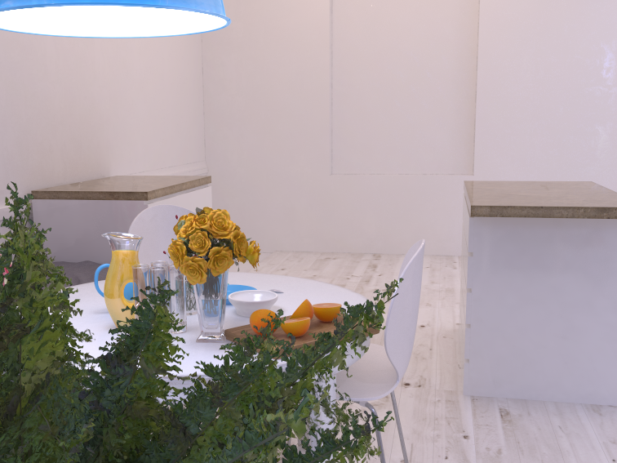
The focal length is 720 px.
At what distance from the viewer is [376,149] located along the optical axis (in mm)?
6494

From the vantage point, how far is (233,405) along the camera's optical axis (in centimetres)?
45

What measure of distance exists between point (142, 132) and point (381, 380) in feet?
11.8

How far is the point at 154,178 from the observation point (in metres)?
4.45

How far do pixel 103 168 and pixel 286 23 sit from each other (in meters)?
2.48

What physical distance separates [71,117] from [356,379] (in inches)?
110

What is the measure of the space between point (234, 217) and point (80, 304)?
4482 mm

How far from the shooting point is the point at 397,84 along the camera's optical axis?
6380 mm

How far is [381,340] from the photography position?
396 cm

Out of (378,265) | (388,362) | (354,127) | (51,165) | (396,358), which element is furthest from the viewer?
(354,127)

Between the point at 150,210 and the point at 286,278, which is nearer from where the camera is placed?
the point at 286,278

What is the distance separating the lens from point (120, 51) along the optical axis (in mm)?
4853

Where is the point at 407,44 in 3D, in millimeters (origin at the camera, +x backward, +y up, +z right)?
(-6312, 1600, 845)

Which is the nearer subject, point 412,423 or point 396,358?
point 396,358

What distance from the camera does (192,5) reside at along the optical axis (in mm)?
1505

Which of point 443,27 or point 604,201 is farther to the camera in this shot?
point 443,27

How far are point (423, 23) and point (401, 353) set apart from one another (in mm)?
4777

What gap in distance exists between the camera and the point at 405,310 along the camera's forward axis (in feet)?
6.49

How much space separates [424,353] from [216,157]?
11.4 ft

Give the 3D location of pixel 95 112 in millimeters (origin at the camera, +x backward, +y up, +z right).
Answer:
(-4516, 751, -1340)

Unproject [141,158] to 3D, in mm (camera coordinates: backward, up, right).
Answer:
(-5225, 535, -1215)

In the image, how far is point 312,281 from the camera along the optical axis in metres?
2.54

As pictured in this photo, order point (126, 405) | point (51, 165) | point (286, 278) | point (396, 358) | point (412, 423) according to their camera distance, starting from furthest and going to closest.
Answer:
1. point (51, 165)
2. point (412, 423)
3. point (286, 278)
4. point (396, 358)
5. point (126, 405)
